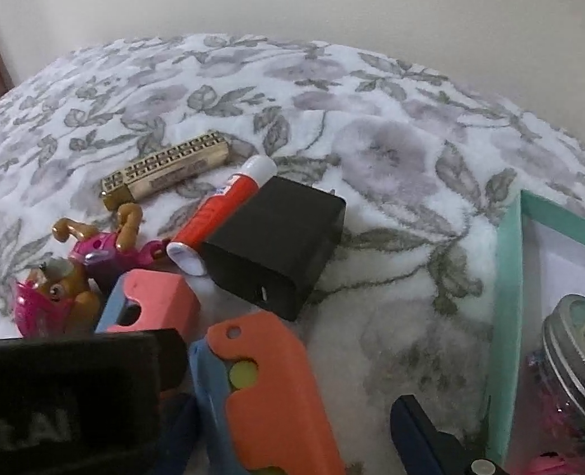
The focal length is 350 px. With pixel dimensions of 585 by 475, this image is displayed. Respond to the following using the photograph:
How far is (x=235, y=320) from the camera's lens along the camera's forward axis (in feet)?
0.376

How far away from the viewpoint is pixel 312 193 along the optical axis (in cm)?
14.8

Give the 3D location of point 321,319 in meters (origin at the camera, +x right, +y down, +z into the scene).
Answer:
(0.012, 0.033, 0.136)

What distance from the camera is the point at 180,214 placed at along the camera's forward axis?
17.8 centimetres

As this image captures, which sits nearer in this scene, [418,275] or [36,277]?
[36,277]

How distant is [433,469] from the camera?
2.62 inches

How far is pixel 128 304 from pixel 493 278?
0.164 metres

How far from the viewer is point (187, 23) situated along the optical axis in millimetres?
436

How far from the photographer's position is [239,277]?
0.434ft

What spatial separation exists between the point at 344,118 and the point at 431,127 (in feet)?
0.214

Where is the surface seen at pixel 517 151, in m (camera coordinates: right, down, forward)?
(0.168, -0.074, 0.217)

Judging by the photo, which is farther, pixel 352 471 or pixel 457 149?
pixel 457 149

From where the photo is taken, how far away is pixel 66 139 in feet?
0.849

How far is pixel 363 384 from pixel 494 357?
5.6cm

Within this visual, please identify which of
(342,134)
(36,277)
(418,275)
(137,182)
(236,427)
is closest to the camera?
(236,427)

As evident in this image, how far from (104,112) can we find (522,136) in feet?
1.206

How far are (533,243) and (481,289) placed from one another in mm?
51

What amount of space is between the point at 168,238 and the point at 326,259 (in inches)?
2.97

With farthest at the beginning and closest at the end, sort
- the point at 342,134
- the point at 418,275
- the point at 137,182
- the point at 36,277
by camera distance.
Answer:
the point at 342,134, the point at 137,182, the point at 418,275, the point at 36,277

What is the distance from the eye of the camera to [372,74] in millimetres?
290

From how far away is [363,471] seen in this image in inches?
3.80

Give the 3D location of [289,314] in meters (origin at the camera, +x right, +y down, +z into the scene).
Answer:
(-0.001, 0.030, 0.132)

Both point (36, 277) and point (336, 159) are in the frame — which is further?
point (336, 159)
